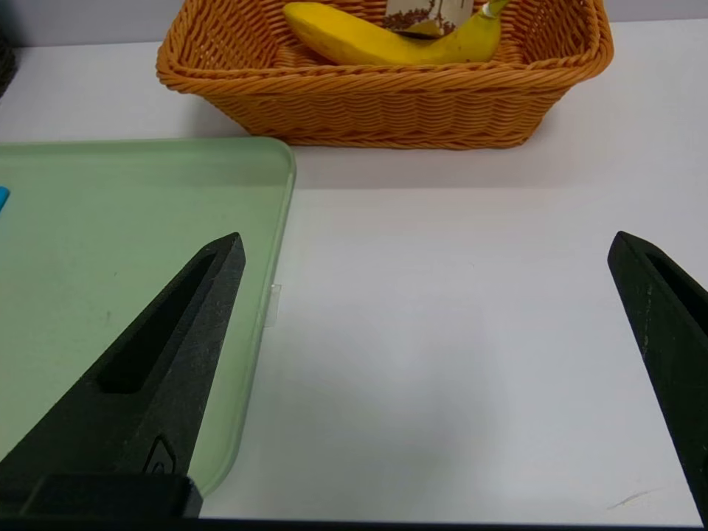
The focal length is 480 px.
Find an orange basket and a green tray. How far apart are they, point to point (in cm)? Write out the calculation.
Orange basket: pixel (234, 57), depth ≈ 39.2 cm
Green tray: pixel (119, 205), depth ≈ 36.1 cm
Difference in the image plane ≈ 14.7 cm
Depth difference = 39.2 - 36.1 = 3.1 cm
Total distance = sqrt(difference in the image plane^2 + depth difference^2) = sqrt(14.7^2 + 3.1^2) = 15.0 cm
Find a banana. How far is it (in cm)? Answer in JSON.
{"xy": [352, 41], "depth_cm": 38.4}
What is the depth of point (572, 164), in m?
0.356
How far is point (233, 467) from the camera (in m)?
0.249
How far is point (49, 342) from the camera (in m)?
0.298
